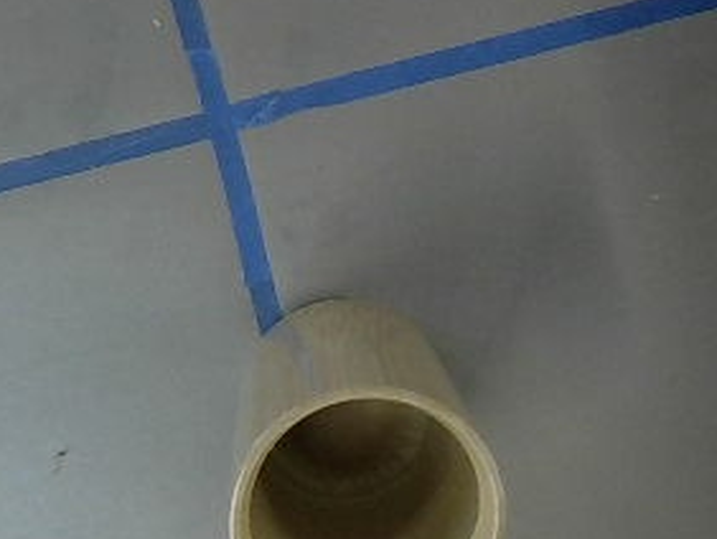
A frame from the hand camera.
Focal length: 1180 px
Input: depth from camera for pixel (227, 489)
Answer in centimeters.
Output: 47.3 cm
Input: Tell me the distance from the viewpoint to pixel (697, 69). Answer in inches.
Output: 17.9 in
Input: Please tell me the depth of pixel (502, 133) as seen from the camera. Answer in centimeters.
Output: 45.4 cm
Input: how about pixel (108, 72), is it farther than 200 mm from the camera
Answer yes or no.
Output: yes
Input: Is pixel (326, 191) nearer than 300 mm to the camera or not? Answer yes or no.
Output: no
